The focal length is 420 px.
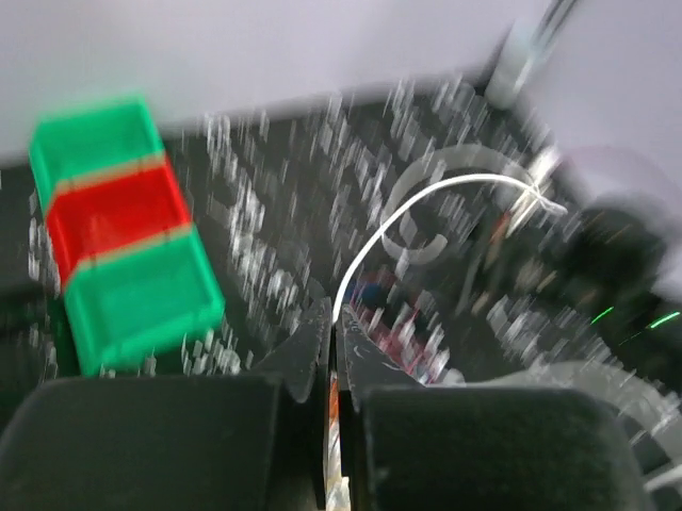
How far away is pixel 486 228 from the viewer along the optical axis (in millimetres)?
397

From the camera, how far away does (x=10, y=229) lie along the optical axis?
1.914 feet

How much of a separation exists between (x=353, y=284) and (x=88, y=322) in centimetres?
34.9

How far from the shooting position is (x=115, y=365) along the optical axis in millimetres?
480

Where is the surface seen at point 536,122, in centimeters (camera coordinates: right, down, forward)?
(38.4, -27.1, 81.6)

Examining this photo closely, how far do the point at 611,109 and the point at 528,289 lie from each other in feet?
1.615

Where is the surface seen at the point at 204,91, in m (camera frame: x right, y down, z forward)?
(-0.217, -0.264, 0.646)

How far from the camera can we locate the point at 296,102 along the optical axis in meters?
0.742

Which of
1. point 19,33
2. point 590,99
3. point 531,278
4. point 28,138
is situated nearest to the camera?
point 531,278

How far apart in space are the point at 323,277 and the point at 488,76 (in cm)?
57.6

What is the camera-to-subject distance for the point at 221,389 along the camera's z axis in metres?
0.038

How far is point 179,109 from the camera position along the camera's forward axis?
660mm

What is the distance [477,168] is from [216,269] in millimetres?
484

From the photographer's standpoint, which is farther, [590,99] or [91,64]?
[590,99]

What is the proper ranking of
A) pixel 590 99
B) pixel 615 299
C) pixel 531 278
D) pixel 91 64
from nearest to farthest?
pixel 615 299 < pixel 531 278 < pixel 91 64 < pixel 590 99

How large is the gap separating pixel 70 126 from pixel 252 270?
332 mm

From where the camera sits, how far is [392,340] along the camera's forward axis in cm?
59.0

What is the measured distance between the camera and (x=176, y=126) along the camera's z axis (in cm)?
68.9

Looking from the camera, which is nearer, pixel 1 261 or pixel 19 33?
pixel 19 33

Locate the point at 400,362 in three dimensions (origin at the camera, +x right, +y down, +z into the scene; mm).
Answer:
(80, 144, 578)

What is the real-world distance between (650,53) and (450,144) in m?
0.322

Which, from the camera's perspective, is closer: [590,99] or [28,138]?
[28,138]

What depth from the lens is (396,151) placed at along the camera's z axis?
73.7 centimetres
